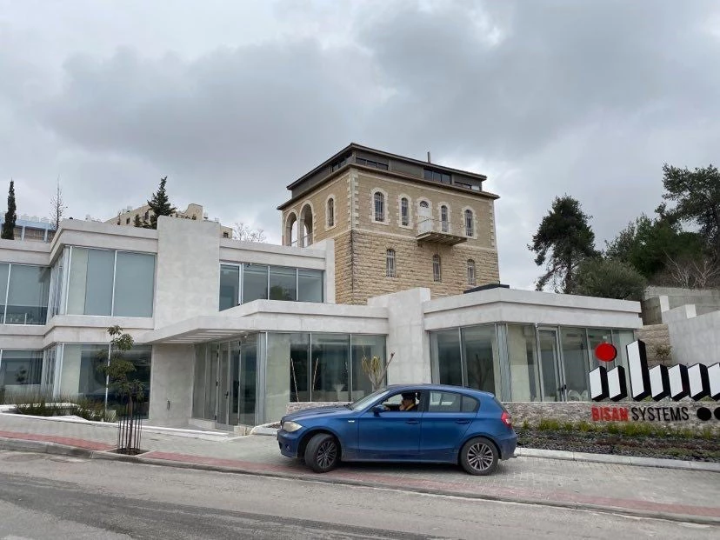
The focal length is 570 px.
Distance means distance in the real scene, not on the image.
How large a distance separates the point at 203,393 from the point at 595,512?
1533 cm

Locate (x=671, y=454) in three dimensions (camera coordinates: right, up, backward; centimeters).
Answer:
(605, -358, -1110)

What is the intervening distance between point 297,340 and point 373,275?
32.0ft

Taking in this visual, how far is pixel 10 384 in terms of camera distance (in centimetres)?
2189

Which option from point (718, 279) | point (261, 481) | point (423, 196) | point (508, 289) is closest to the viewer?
point (261, 481)

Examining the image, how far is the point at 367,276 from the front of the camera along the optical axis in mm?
26828

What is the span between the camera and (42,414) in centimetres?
1691

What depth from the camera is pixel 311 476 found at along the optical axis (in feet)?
29.9

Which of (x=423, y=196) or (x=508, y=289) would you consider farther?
(x=423, y=196)

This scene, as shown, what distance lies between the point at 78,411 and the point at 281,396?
6.37 m

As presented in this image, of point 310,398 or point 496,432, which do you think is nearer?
point 496,432

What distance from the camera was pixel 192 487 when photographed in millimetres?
8359

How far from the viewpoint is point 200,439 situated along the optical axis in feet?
43.4

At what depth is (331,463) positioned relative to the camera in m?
9.44

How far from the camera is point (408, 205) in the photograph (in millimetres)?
29703

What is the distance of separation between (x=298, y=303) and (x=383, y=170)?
13.0 meters

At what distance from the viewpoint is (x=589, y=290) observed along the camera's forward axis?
33094mm

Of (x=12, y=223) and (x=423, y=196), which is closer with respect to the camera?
(x=423, y=196)

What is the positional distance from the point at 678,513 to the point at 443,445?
3.42m

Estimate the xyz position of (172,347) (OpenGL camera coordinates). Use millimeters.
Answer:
(-7011, -2895, -21391)

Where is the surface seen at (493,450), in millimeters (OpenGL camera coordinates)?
(2229, -3005, -9547)

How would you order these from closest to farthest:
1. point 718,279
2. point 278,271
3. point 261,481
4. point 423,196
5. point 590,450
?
point 261,481
point 590,450
point 278,271
point 423,196
point 718,279

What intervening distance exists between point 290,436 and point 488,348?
30.0ft
